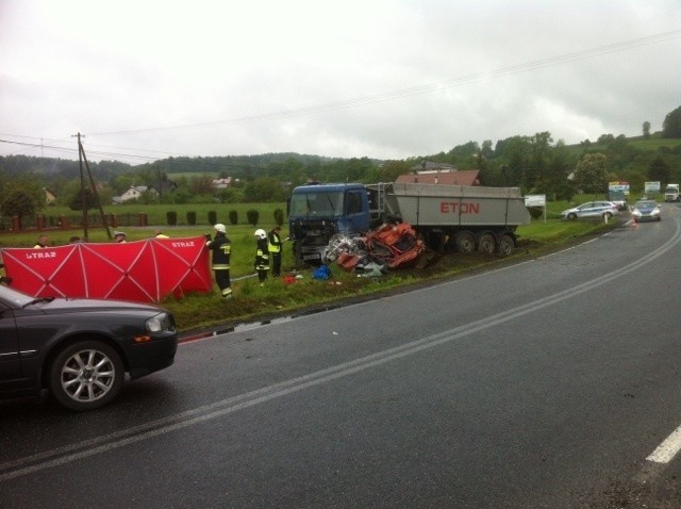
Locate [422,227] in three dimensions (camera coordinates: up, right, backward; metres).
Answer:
(0.92, 2.79, -19.77)

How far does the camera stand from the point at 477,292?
13.0m

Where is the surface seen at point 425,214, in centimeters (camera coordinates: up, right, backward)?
(133, 283, -1953)

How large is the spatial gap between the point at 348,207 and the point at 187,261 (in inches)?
273

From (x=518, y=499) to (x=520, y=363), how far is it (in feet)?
10.8

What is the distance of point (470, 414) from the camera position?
5113mm

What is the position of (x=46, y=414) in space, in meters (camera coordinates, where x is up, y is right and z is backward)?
(-1.51, -2.77, -5.50)

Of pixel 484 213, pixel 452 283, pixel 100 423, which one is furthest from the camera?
pixel 484 213

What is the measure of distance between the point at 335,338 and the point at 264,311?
3.14 metres

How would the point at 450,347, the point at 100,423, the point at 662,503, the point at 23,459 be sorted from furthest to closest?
1. the point at 450,347
2. the point at 100,423
3. the point at 23,459
4. the point at 662,503

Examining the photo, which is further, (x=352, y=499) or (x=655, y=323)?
(x=655, y=323)

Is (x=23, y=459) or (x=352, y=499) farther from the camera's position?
(x=23, y=459)

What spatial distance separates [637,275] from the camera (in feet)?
47.8

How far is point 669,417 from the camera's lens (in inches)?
194

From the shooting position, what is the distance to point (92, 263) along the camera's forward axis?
35.6 feet

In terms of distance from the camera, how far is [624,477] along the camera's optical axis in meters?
3.90

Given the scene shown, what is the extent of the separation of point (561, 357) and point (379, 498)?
4.09m

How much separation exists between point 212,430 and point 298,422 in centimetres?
73

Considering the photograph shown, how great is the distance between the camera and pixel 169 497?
374 cm

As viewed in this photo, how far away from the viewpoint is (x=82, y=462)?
4.33 m

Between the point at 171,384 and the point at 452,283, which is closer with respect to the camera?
the point at 171,384

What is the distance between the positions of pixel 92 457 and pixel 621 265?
15.9 meters

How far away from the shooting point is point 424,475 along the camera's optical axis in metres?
3.96
